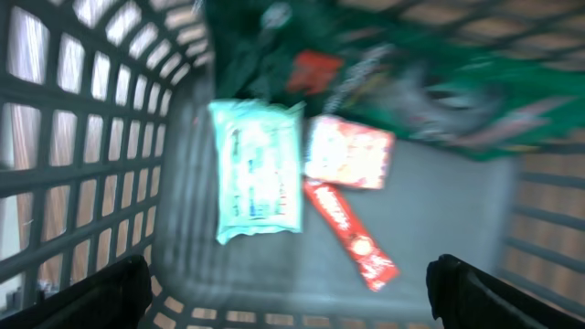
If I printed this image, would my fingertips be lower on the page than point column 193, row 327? No.
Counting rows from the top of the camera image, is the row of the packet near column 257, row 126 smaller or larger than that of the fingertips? Smaller.
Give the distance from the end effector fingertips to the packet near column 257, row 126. 6.9 inches.
